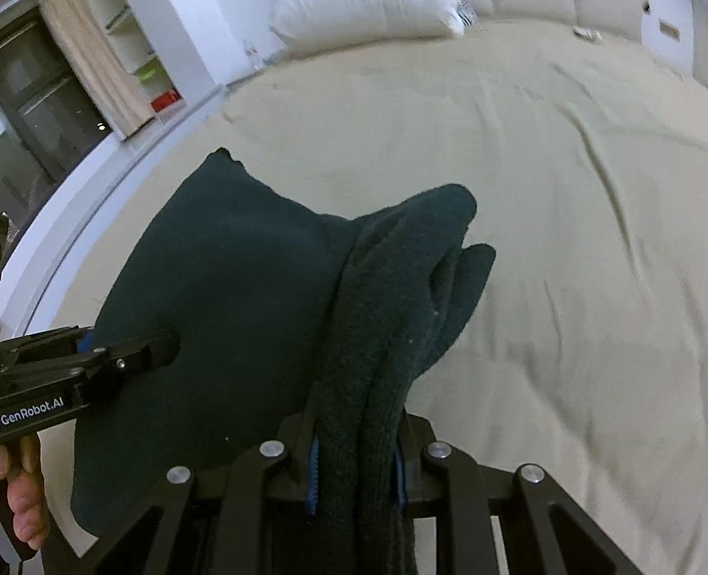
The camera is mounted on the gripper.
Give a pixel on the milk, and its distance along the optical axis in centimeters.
I don't see the milk anywhere in the frame.
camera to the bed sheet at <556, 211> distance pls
The bed sheet at <556, 211> lies at roughly 22.2 cm from the camera.
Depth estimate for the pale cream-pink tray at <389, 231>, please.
This photo doesn't show any pale cream-pink tray.
